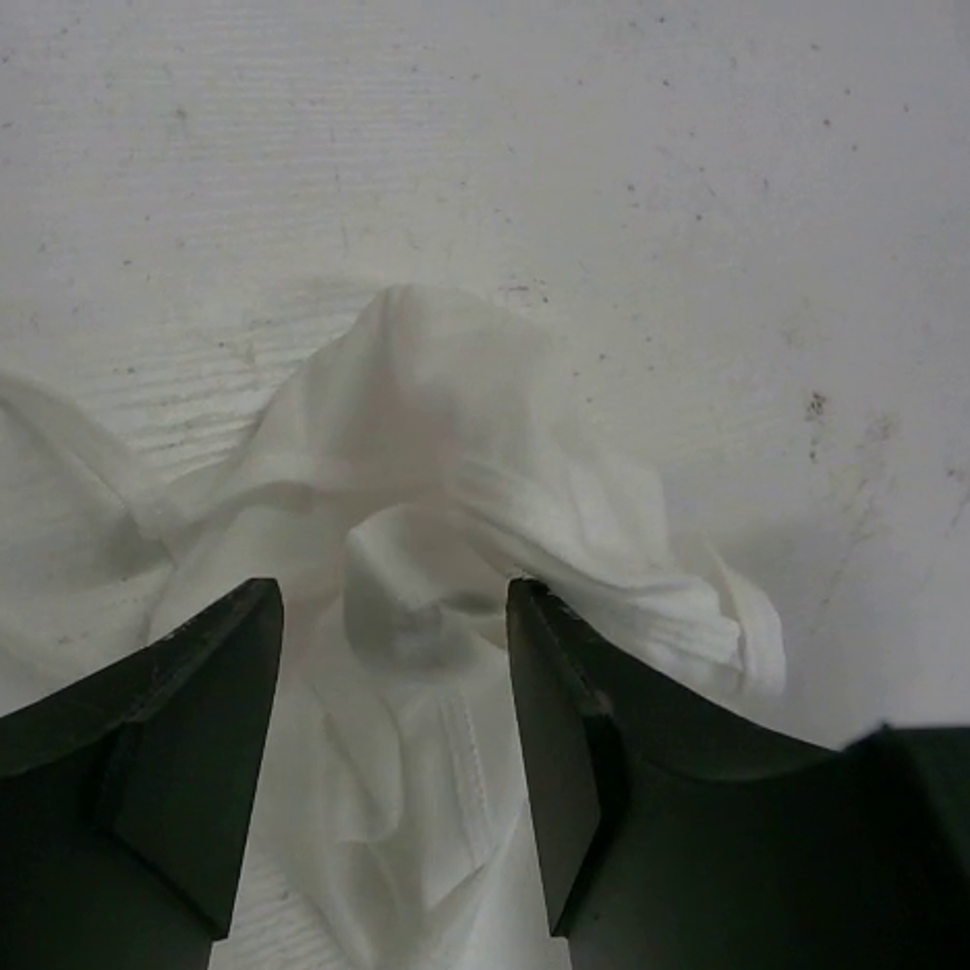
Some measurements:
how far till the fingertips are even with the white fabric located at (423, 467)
4 centimetres

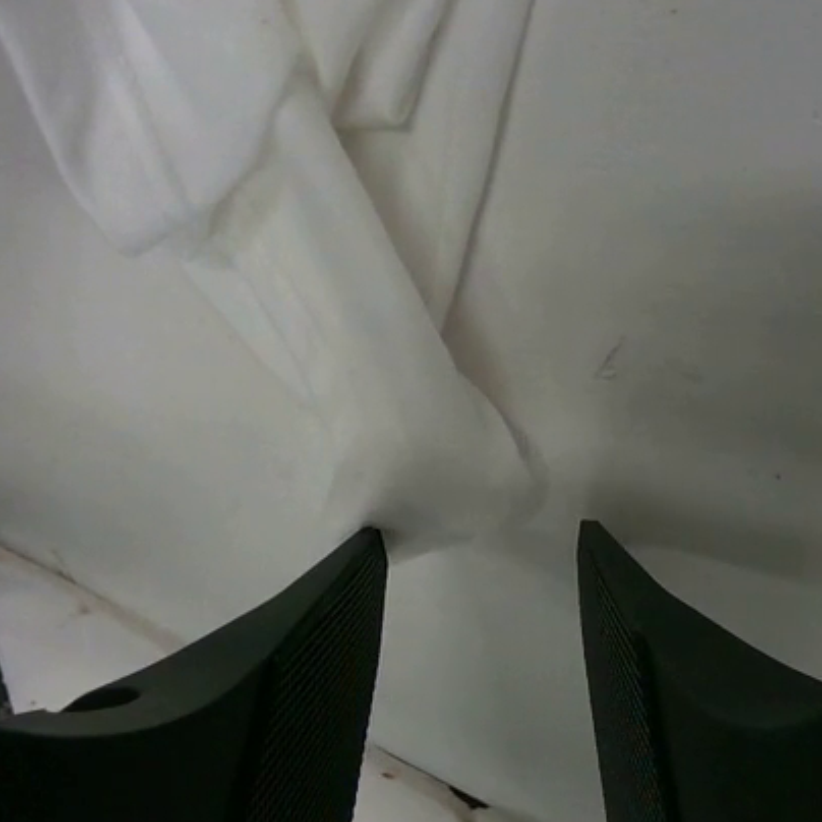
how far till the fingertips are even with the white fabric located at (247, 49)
6 centimetres

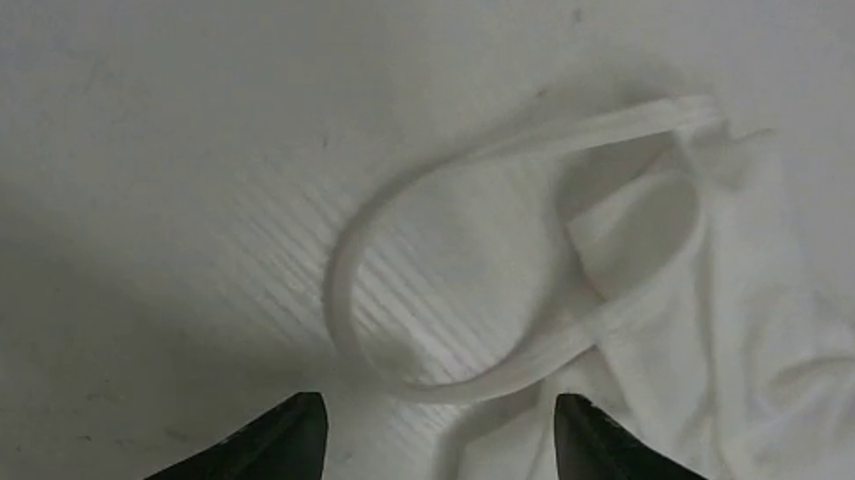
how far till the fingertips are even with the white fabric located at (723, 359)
4 centimetres

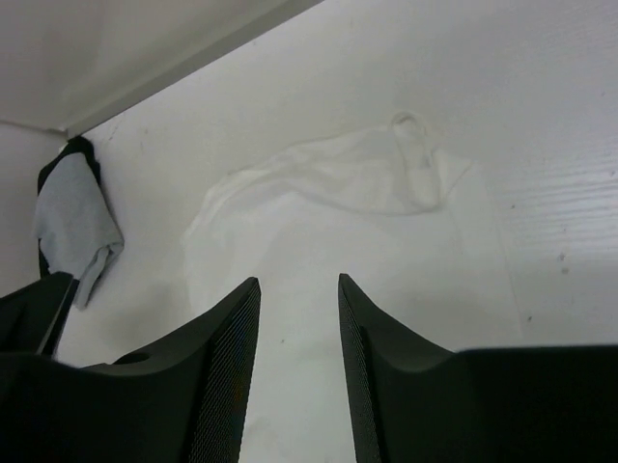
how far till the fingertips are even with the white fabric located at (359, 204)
14 centimetres

